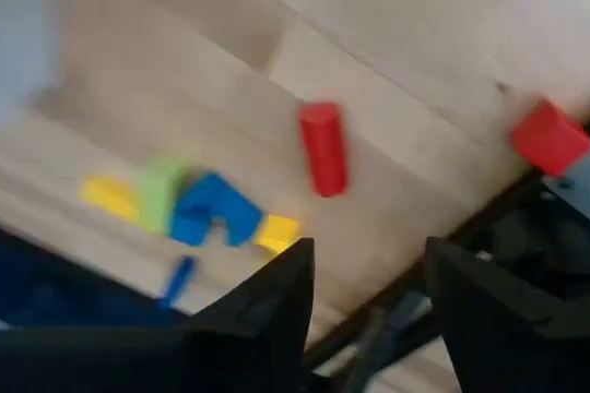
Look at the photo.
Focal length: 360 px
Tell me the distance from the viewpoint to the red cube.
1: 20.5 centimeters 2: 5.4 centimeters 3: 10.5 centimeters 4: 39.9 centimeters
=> 1
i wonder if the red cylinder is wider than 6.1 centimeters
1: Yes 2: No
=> 2
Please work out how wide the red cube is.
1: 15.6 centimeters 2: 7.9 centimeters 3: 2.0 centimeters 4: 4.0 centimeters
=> 4
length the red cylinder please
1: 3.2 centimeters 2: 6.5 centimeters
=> 2
